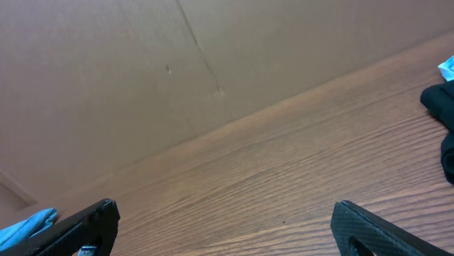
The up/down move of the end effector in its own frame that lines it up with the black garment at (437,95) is 2.1 cm down.
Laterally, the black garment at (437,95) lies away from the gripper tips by 29.6 cm to the right.
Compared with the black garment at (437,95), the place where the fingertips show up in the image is lower.
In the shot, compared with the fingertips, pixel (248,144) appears higher.
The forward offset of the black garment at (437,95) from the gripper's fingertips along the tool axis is 23.9 cm.
